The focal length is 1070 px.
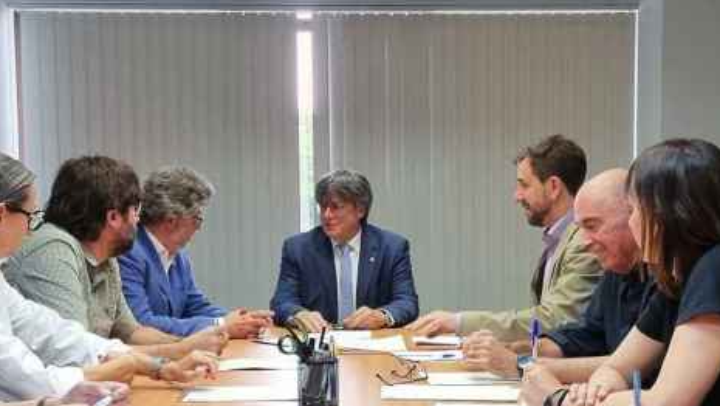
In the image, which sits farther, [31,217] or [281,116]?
[281,116]

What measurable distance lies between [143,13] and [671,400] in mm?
4750

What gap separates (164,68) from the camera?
6.14 metres

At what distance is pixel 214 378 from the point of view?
2.94 m

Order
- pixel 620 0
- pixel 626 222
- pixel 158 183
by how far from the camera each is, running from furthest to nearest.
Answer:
pixel 620 0
pixel 158 183
pixel 626 222

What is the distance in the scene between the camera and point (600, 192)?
2847 mm

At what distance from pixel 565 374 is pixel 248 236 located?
351 cm

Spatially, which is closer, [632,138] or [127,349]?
[127,349]

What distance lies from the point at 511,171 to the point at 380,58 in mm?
988

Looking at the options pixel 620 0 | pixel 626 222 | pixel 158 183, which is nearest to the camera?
pixel 626 222

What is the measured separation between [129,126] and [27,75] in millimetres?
641

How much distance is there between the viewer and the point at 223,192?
610 centimetres

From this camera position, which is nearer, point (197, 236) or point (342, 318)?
point (342, 318)

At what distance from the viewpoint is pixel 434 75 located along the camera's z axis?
6.14m

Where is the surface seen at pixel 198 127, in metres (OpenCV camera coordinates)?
(-0.91, -0.42, 6.12)

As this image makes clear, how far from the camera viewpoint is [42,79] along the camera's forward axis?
6150 millimetres

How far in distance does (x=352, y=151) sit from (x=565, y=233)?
246 centimetres

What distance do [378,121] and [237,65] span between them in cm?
85

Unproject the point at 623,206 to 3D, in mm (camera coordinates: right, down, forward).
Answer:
(697, 11, 2815)

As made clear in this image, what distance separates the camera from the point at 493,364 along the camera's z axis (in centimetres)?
292

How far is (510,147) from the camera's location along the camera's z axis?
6102 millimetres

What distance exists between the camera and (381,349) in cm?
361

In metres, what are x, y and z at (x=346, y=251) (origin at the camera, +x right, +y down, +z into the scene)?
(-0.06, 0.23, 4.97)
